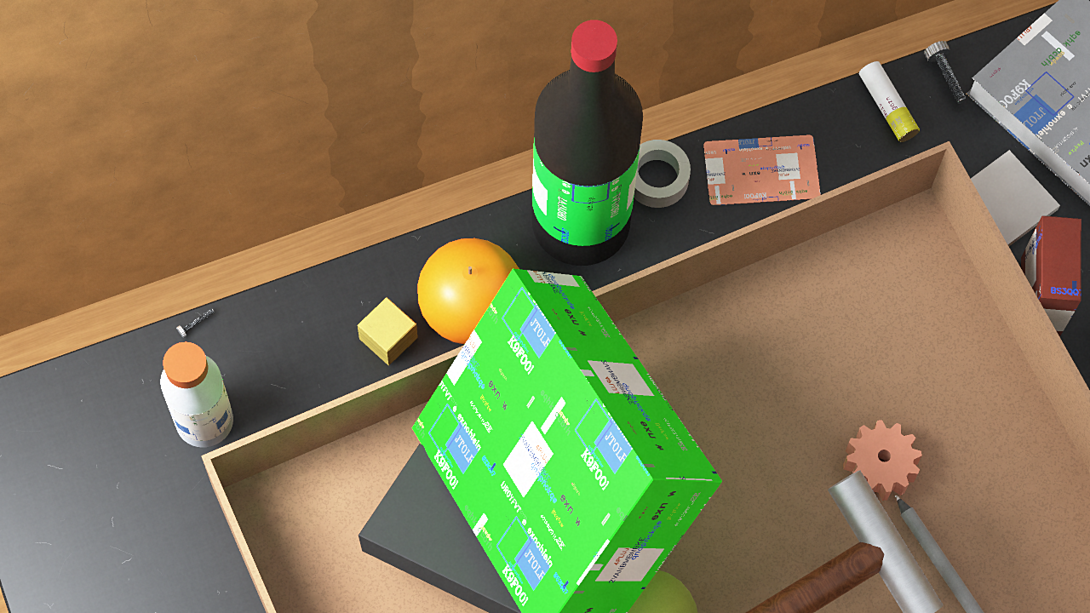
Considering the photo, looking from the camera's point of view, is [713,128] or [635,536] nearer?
[635,536]

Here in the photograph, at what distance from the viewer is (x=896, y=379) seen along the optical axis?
6.249ft

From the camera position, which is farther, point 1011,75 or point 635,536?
point 1011,75

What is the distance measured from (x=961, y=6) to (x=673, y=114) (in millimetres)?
337

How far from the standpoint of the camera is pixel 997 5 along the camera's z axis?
2.71 meters

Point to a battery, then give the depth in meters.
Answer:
(889, 101), 1.972 meters

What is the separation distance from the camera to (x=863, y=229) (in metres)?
1.95

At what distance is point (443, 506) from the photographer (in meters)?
1.80

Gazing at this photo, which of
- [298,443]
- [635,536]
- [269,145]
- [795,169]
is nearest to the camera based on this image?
[635,536]

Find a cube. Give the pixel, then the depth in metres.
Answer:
(387, 331), 1.882 metres

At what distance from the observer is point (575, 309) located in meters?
1.76

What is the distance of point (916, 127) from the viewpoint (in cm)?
196.6

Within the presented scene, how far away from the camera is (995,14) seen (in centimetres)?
270.7

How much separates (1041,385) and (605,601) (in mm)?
405

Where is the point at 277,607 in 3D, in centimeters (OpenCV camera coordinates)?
(-19.3, 21.7, 183.4)

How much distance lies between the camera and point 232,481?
6.105 ft

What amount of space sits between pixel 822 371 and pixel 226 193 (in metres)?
0.77

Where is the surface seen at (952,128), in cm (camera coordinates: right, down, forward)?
(31.8, -13.9, 198.4)

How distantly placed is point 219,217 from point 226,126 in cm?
19.1
